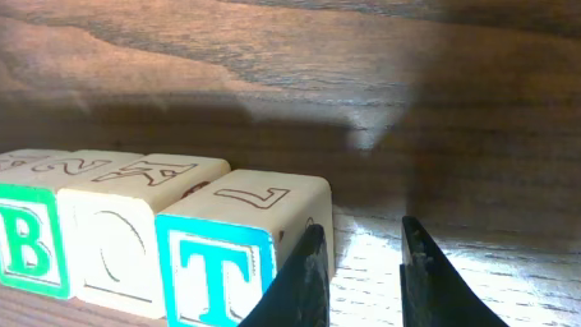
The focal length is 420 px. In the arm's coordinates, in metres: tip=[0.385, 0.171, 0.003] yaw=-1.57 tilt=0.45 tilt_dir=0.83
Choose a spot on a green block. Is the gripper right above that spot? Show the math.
Green block: pixel (19, 213)
Going straight down, the gripper lands at: (366, 233)
Gap right in the picture ≈ -0.083 m
Gap up in the picture ≈ 0.005 m
Picture right, in the arm's axes = (cos(yaw), sin(yaw)) = (cos(-1.57), sin(-1.57)) = (0.001, -1.000)
Picture up, in the arm's axes = (-sin(yaw), cos(yaw)) = (1.000, 0.001)
Move = gap right × picture right + gap up × picture up = -0.083 × (0.001, -1.000) + 0.005 × (1.000, 0.001) = (0.005, 0.083) m
Target = tip + move = (0.385, 0.171) + (0.005, 0.083) = (0.390, 0.254) m
Length of the move = √(0.005² + 0.083²) = 0.083 m
Lined up (within 0.02 m)? 0.083 ≥ 0.02, so no
